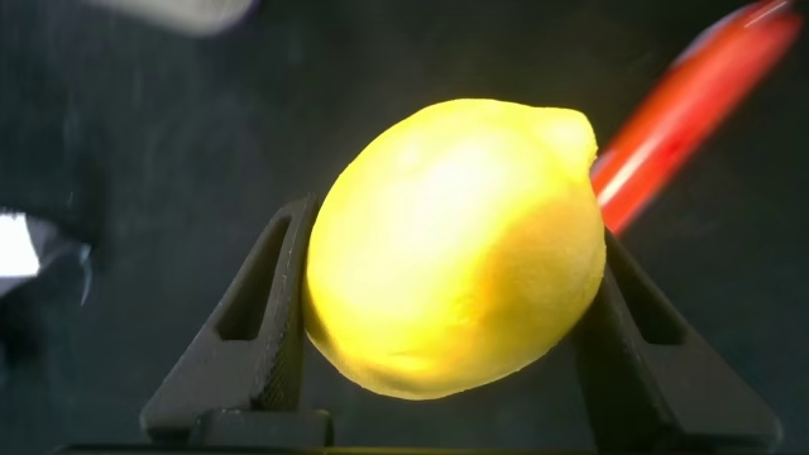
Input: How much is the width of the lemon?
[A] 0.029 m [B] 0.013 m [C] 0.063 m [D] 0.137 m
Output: [C]
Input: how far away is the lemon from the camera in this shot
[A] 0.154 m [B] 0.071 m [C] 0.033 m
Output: [B]
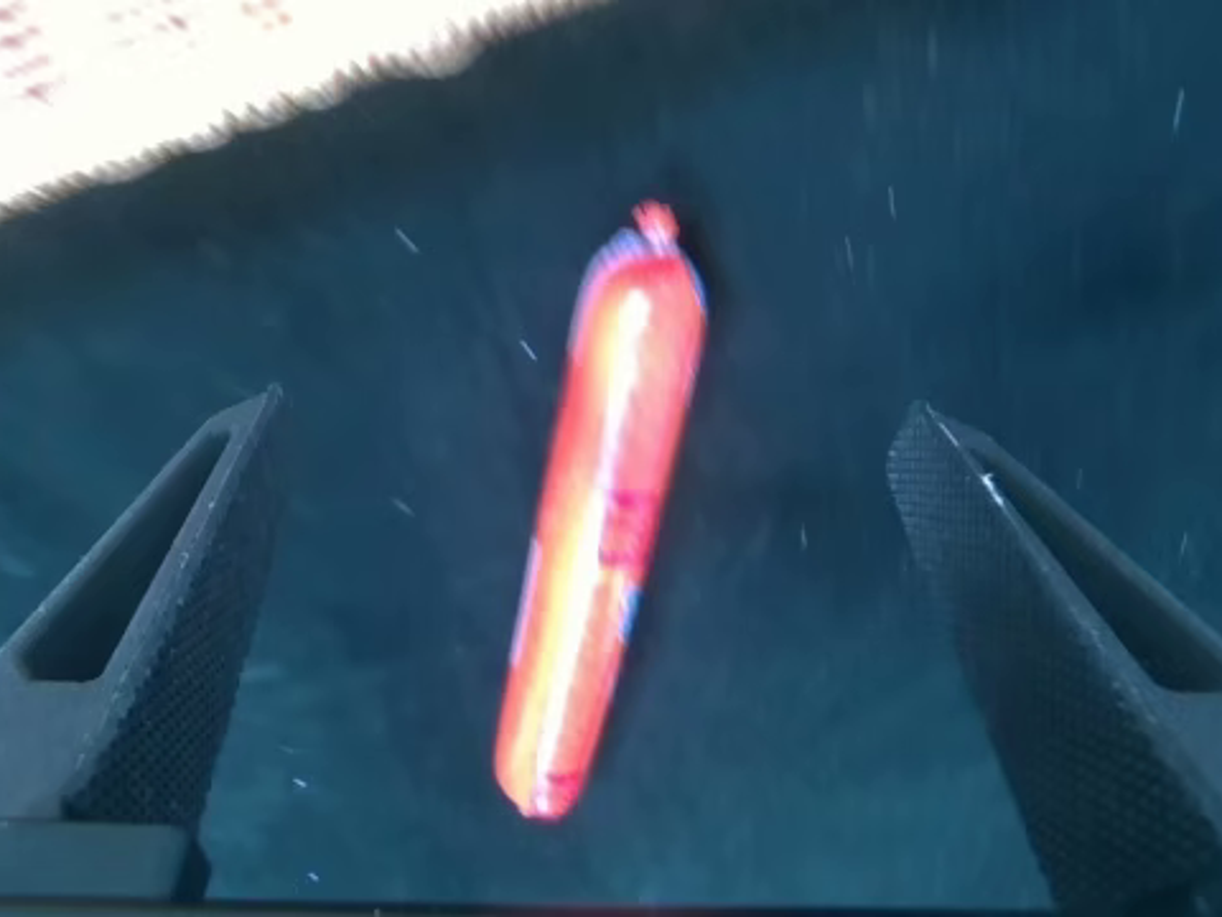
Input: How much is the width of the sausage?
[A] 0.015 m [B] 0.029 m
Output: [B]
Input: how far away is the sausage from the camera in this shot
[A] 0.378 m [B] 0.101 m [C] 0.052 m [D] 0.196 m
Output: [D]
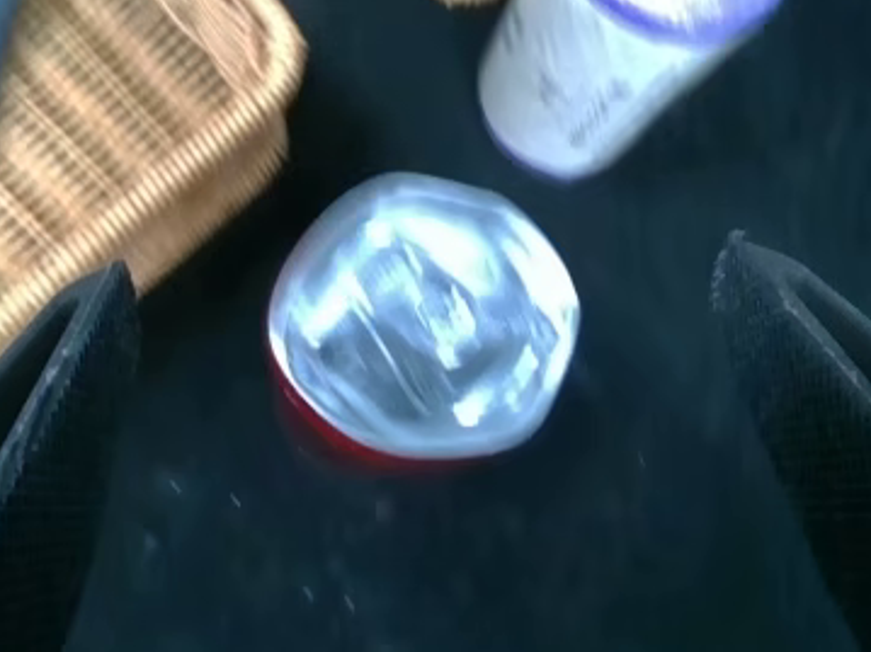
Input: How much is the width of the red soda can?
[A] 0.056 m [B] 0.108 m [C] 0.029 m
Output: [A]
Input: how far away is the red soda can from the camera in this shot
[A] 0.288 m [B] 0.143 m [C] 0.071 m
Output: [B]
